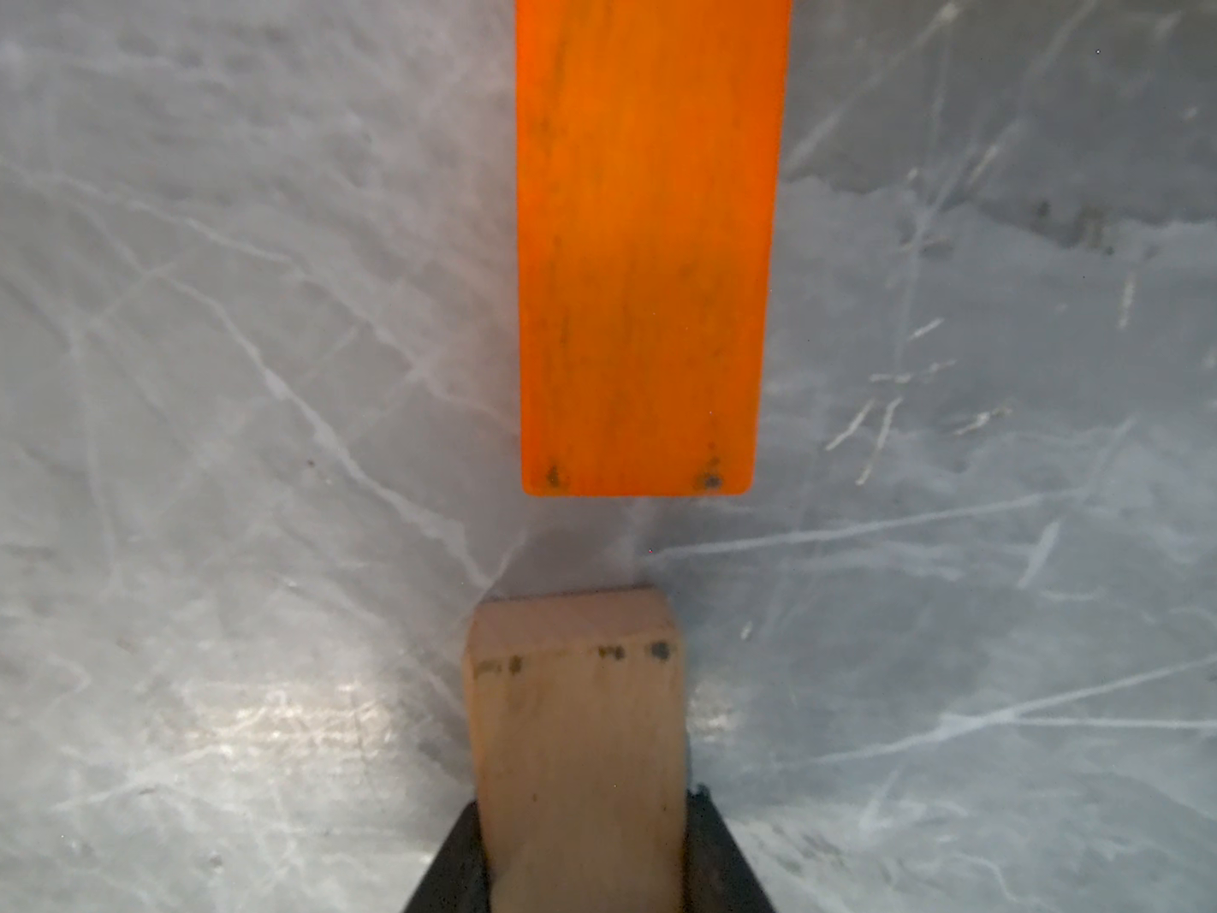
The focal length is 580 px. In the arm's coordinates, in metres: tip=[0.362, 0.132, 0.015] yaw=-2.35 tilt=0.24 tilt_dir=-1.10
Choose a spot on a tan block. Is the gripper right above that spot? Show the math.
Tan block: pixel (578, 712)
Going straight down, the gripper lands at: (594, 831)
Error right in the image ~ -0.003 m
Error up in the image ~ 0.029 m
Image right, in the arm's axes = (cos(yaw), sin(yaw)) = (cos(-2.35), sin(-2.35)) = (-0.703, -0.711)
Image up, in the arm's axes = (-sin(yaw), cos(yaw)) = (0.711, -0.703)
Move = error right * image right + error up * image up = -0.003 * (-0.703, -0.711) + 0.029 * (0.711, -0.703) = (0.023, -0.018) m
Target = tip + move = (0.362, 0.132) + (0.023, -0.018) = (0.385, 0.114) m
Distance to move = sqrt(0.023**2 + (-0.018)**2) = 0.029 m
Lined up (within 0.02 m)? 0.029 >= 0.02, so no
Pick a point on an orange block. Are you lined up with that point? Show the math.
Orange block: pixel (644, 248)
Going straight down, the gripper lands at: (594, 831)
Error right in the image ~ 0.004 m
Error up in the image ~ 0.081 m
Image right, in the arm's axes = (cos(yaw), sin(yaw)) = (cos(-2.35), sin(-2.35)) = (-0.703, -0.711)
Image up, in the arm's axes = (-sin(yaw), cos(yaw)) = (0.711, -0.703)
Move = error right * image right + error up * image up = 0.004 * (-0.703, -0.711) + 0.081 * (0.711, -0.703) = (0.055, -0.060) m
Target = tip + move = (0.362, 0.132) + (0.055, -0.060) = (0.417, 0.072) m
Distance to move = sqrt(0.055**2 + (-0.060)**2) = 0.081 m
Lined up (within 0.02 m)? 0.081 >= 0.02, so no
